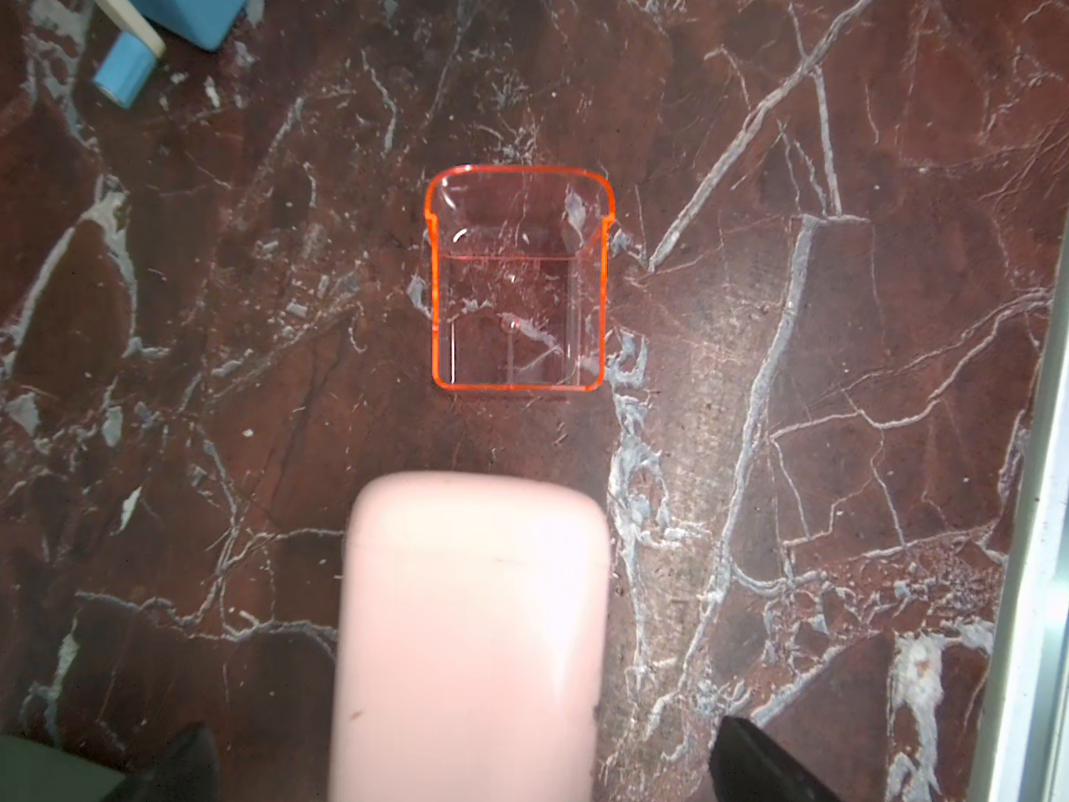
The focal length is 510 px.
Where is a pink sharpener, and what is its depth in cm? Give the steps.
Location: (478, 560)
Edge pixels: (337, 673), (599, 693)
Size in the image = √((599 - 337)² + (693 - 673)²) = 263 px
Real size ≈ 5.0 cm
Depth = focal length · real size / size in the image = 510 · 5.0 / 263 = 9.7 cm
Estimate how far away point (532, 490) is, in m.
0.101
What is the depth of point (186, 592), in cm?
17.5
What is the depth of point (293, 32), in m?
0.188
